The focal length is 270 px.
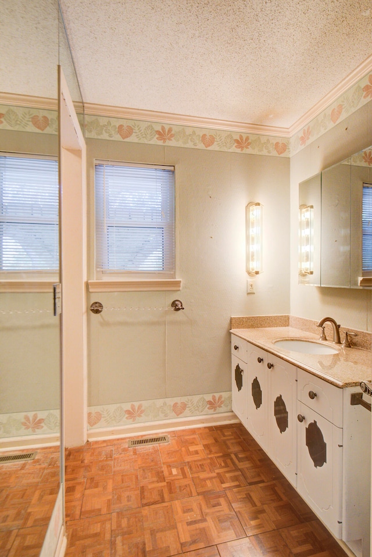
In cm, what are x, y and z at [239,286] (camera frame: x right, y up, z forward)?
(47, -7, 244)

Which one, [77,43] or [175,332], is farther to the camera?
[175,332]

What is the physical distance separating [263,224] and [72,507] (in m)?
2.39

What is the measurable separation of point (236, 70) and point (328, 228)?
4.00ft

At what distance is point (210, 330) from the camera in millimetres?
2381

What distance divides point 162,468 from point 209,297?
128 cm

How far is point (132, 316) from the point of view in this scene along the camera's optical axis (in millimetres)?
2229

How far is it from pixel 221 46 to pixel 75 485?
2.76 metres

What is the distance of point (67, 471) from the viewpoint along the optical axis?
6.00 ft

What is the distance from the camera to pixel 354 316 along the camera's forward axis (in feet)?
5.94

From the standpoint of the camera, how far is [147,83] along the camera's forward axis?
6.17ft

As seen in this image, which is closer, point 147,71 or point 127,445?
point 147,71

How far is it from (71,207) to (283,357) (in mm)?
1756

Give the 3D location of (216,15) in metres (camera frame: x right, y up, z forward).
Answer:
(0.16, 1.34, 1.39)

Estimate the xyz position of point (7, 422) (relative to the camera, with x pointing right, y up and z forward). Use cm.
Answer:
(-44, -36, 68)

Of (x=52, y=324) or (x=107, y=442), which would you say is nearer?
(x=52, y=324)

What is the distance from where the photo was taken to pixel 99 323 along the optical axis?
2180 millimetres

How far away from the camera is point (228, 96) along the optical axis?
202cm

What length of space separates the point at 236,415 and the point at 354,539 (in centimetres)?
115

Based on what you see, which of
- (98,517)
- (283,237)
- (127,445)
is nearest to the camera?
(98,517)

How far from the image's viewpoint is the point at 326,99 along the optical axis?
6.59 ft

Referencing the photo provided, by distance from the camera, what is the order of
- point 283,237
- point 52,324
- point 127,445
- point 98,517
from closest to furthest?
point 52,324, point 98,517, point 127,445, point 283,237

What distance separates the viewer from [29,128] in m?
0.88
